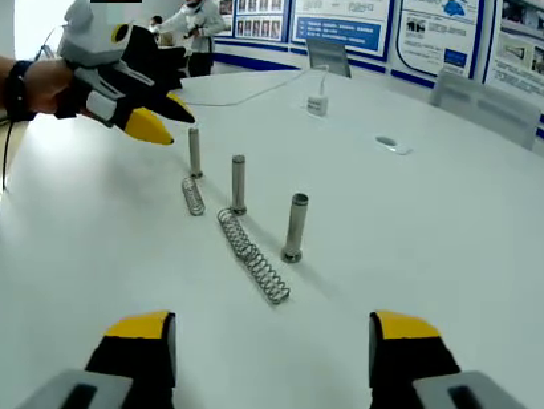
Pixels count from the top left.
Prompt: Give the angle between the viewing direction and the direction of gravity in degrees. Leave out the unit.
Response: 55

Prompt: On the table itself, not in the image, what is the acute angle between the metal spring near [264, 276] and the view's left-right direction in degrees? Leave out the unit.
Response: 60

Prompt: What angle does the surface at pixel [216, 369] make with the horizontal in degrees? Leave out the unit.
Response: 0

